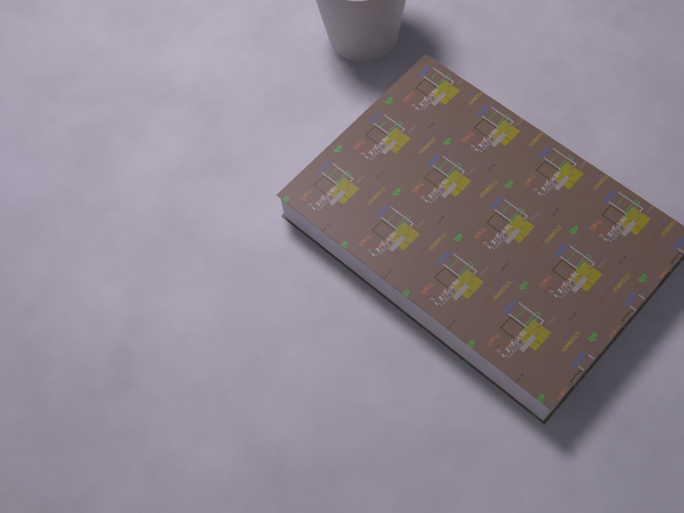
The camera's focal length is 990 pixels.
### the depth at the point at [343, 220]?
1. 696 millimetres 2. 1371 millimetres
1.

### From this vantage point, how far off is the book at [486, 233]?
1. 685 millimetres 2. 447 millimetres
1.

### How far away from the viewer does the point at [372, 168] sit?
1. 715 millimetres 2. 338 millimetres 3. 492 millimetres
1.

### Distance from camera: which is greater, the point at [483, 98] or the point at [667, 469]?
1. the point at [667, 469] 2. the point at [483, 98]
2.

### depth of the point at [502, 326]
1. 342 millimetres 2. 179 millimetres 3. 653 millimetres
3.

### How far is the book at [486, 233] away from the point at [343, 220]?
1. 50 millimetres 2. 100 millimetres 3. 25 millimetres 4. 12 millimetres
2.

### From this vantage point, how far off is the point at [167, 293]?
1. 1111 millimetres 2. 713 millimetres
2.

